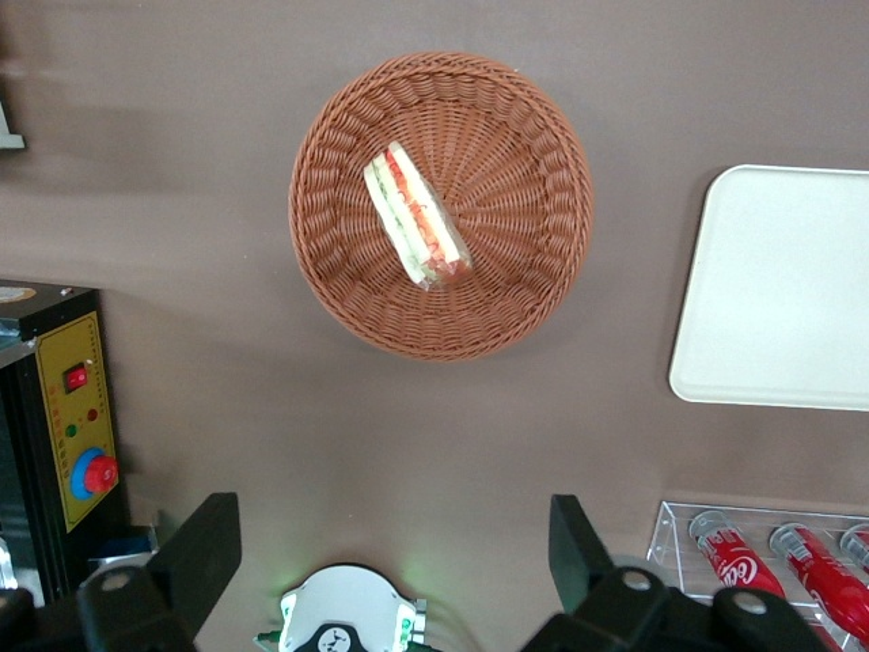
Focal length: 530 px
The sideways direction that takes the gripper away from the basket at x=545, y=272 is left.
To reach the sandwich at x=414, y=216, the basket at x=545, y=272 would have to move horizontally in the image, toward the left.
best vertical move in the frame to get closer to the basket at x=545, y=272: up
